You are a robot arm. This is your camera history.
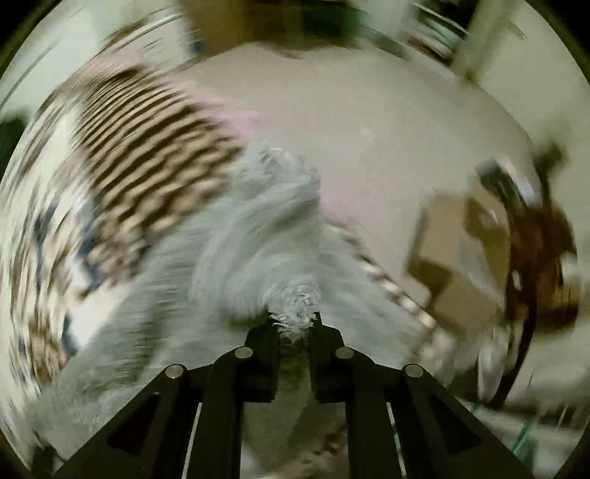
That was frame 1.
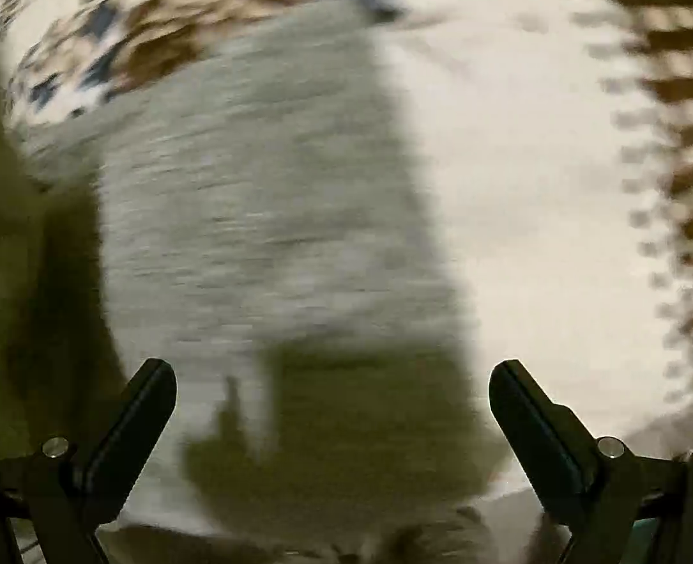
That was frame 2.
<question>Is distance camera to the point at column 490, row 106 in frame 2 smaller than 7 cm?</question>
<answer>No</answer>
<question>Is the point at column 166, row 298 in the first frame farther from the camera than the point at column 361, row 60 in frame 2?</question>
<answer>No</answer>
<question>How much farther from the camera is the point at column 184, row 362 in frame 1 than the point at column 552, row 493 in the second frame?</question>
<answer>2 cm</answer>
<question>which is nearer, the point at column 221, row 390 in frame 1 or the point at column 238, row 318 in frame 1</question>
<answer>The point at column 221, row 390 in frame 1</answer>
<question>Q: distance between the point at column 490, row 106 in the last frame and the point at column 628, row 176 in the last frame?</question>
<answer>9 cm</answer>
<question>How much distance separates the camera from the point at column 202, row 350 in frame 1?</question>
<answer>10 cm</answer>
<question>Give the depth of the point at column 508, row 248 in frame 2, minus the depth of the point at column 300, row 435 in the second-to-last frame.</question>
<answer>10 cm</answer>
